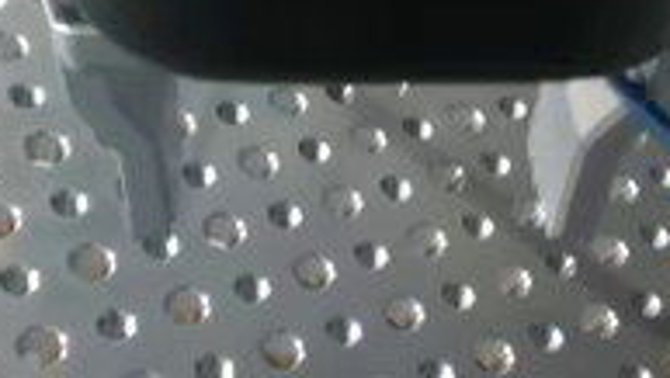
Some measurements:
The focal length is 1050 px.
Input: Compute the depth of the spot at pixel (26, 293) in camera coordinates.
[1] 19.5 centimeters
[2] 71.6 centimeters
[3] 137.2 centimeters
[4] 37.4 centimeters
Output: 1
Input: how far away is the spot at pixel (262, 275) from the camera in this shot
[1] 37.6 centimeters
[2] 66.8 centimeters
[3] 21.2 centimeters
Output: 3
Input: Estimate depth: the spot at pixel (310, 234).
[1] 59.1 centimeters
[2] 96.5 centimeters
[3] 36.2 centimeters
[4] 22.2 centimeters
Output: 4
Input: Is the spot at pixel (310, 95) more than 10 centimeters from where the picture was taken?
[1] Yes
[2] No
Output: 1
